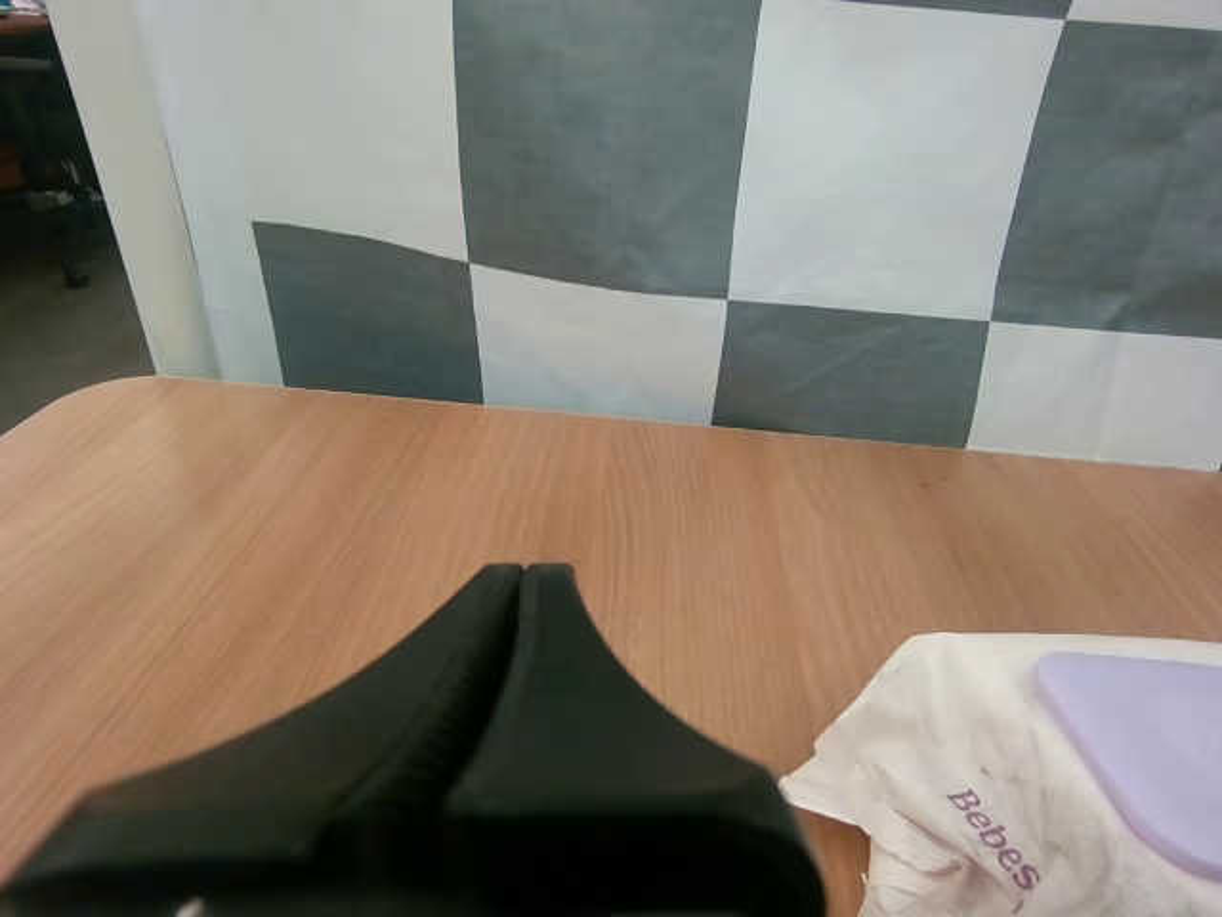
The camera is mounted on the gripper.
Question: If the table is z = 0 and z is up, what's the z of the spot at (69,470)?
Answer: 0.0 cm

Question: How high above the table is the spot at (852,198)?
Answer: 13.5 cm

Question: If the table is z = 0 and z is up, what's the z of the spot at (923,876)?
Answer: 1.6 cm

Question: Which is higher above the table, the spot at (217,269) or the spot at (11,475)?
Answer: the spot at (217,269)

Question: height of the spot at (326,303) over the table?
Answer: 4.7 cm

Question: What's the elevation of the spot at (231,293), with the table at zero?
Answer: 4.6 cm

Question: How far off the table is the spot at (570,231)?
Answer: 10.7 cm

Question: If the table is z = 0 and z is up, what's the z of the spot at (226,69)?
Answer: 17.8 cm

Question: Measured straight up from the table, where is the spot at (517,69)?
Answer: 18.9 cm

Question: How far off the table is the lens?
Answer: 22.5 cm

